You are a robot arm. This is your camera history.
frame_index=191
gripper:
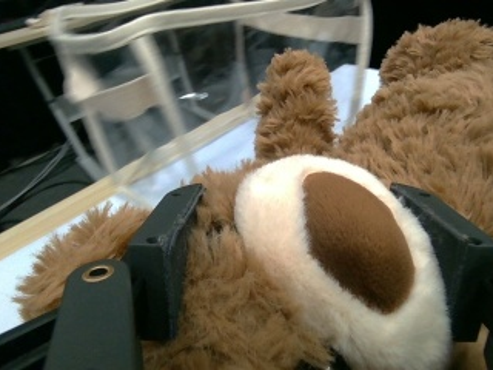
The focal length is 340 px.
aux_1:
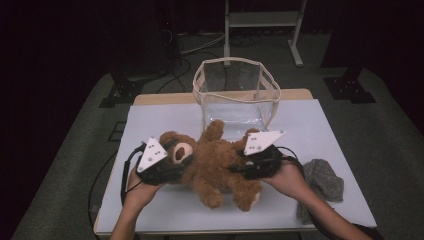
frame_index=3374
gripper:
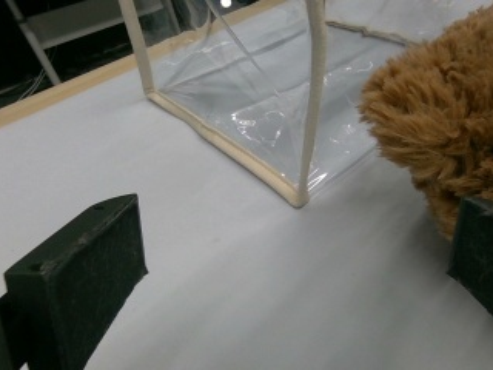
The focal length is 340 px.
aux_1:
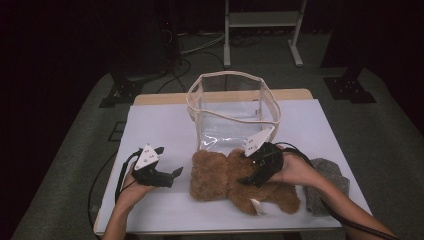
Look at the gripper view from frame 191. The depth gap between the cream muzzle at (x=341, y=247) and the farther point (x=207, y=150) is 0.419 metres.
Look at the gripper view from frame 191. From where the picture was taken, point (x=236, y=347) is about 0.073 metres away.
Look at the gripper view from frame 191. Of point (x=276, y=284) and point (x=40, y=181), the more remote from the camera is point (x=40, y=181).
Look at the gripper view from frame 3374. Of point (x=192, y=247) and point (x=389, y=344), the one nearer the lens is point (x=389, y=344).
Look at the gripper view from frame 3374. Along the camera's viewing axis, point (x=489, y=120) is 0.099 metres out.
